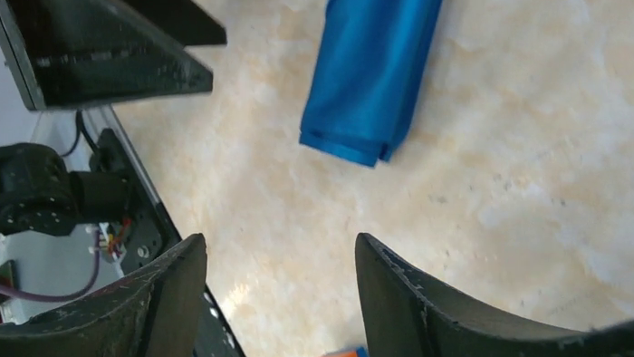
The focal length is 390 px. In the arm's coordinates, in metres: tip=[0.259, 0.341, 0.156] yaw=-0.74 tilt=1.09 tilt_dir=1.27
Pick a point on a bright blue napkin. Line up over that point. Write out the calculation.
Bright blue napkin: pixel (385, 0)
Spot straight below the gripper: (417, 228)
Error right in the image ≈ -0.006 m
Error up in the image ≈ 0.146 m
Image right, in the arm's axes = (cos(yaw), sin(yaw)) = (cos(-0.74), sin(-0.74)) = (0.738, -0.674)
Image up, in the arm's axes = (-sin(yaw), cos(yaw)) = (0.674, 0.738)
Move = error right × image right + error up × image up = -0.006 × (0.738, -0.674) + 0.146 × (0.674, 0.738) = (0.094, 0.112) m
Goal = tip + move = (0.259, 0.341) + (0.094, 0.112) = (0.353, 0.453) m
Length of the move = √(0.094² + 0.112²) = 0.146 m
Lined up already (within 0.02 m)? 0.146 ≥ 0.02, so no
